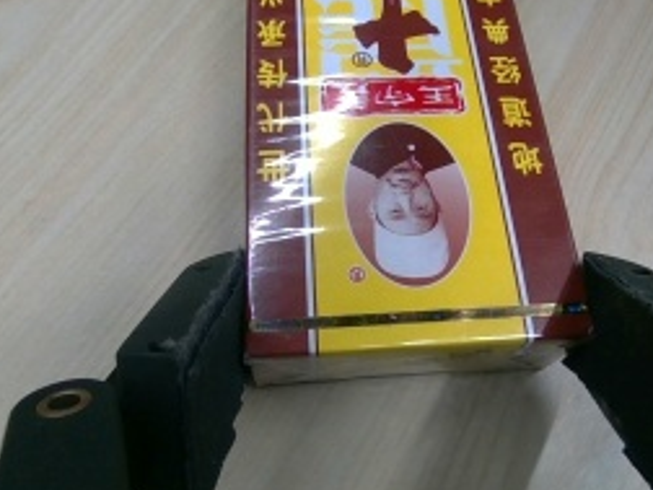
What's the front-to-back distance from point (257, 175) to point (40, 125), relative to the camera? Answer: 4.6 cm
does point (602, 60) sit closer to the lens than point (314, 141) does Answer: no
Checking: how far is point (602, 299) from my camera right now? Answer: 8.0 cm
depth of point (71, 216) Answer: 12.6 cm
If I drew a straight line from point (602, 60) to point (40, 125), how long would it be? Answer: 14.1 cm
